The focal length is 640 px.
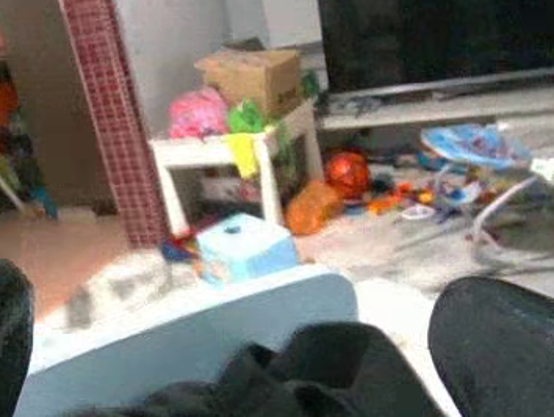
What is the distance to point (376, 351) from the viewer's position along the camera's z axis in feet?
1.36

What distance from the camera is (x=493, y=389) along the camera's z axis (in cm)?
8.5

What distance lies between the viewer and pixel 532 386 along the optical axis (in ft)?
0.25

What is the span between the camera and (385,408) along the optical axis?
382 millimetres

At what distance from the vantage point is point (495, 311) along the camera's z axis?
8.8 centimetres

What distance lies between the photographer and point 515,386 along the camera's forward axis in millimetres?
80

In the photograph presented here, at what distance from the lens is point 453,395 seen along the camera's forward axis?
9.7 centimetres
